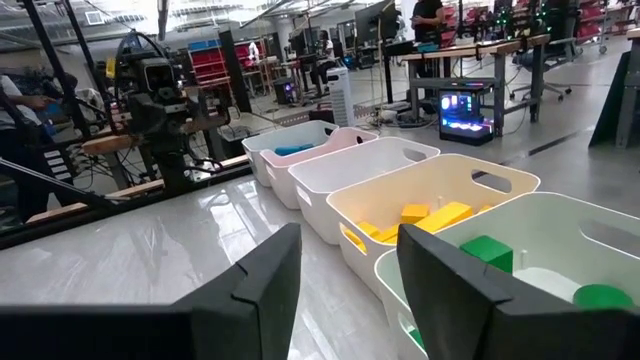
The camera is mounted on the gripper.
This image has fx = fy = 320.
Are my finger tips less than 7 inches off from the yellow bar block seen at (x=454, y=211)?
No.
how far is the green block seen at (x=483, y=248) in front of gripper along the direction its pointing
5.3 inches.
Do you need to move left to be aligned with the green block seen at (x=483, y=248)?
No.
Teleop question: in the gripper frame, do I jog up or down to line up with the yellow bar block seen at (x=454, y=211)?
Down.
